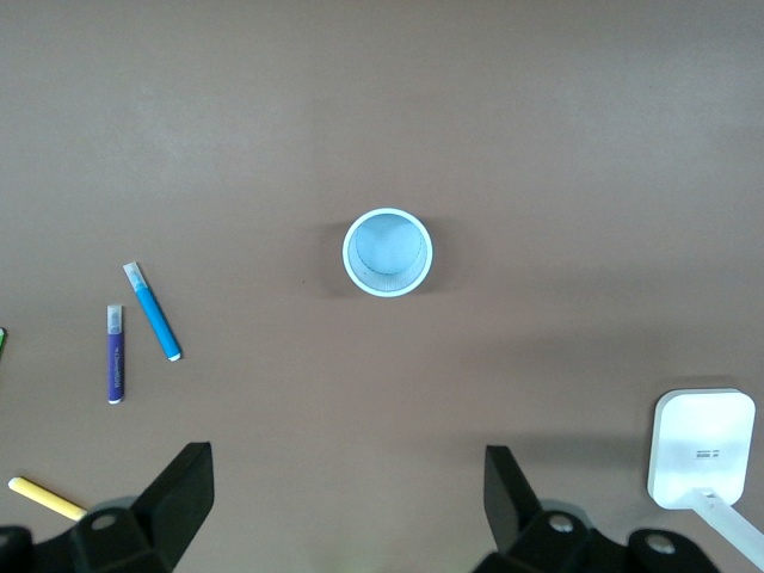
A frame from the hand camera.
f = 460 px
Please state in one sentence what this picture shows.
The picture shows a light blue cup, several markers and a white device on a plain surface, with two black gripper fingers visible at the bottom edge.
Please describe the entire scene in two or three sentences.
A light blue, round, open cup stands on a plain greyish-brown surface, viewed from above. Blue, purple and yellow markers lie to the left, with a small part of a green object at the left edge, while a white rounded device with an arm is at the lower right. Two black gripper fingers extend into view from the bottom.
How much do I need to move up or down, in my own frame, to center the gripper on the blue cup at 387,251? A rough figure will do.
0.06 m up
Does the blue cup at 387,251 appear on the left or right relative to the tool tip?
right
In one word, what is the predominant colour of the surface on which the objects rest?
Grey
